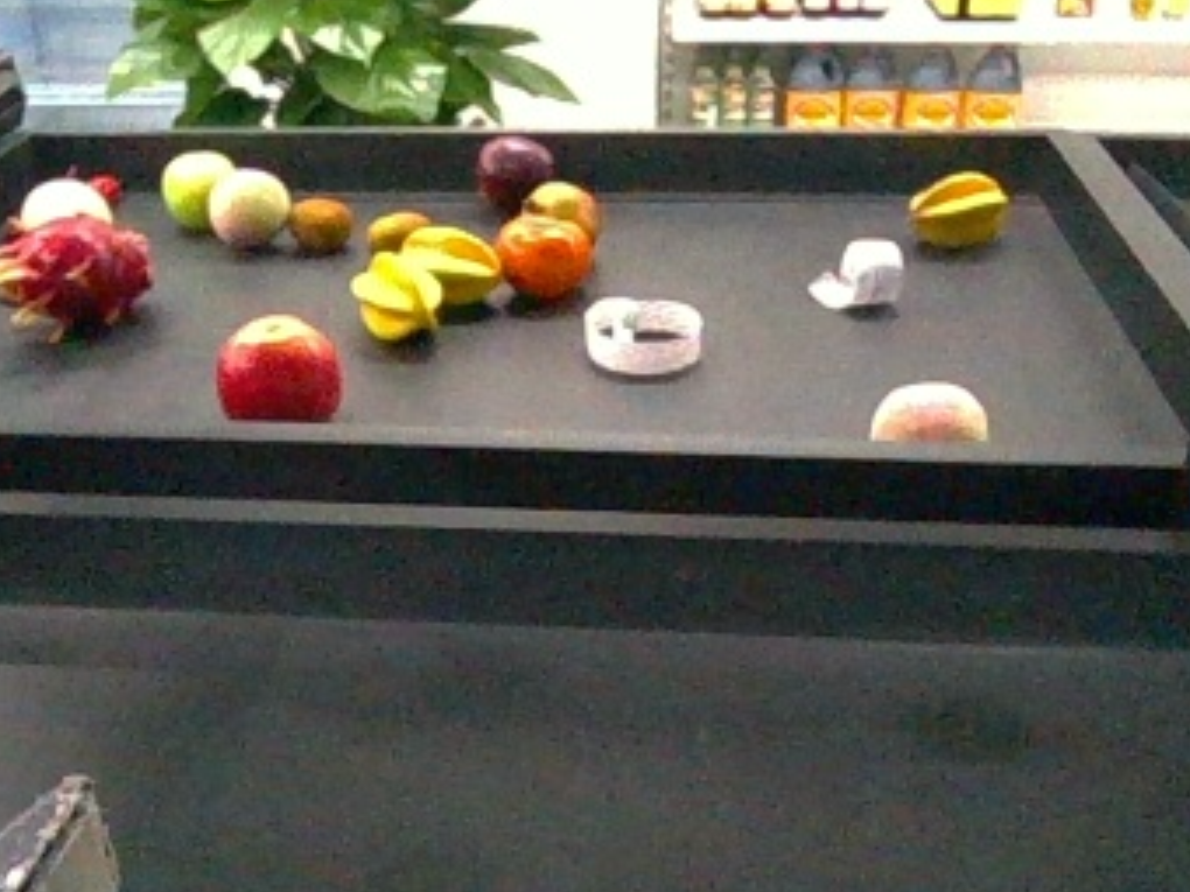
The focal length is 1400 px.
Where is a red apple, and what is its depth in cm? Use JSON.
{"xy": [278, 369], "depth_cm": 106.3}
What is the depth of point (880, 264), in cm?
125.1
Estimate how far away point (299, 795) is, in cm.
72.1
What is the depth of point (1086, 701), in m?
0.761
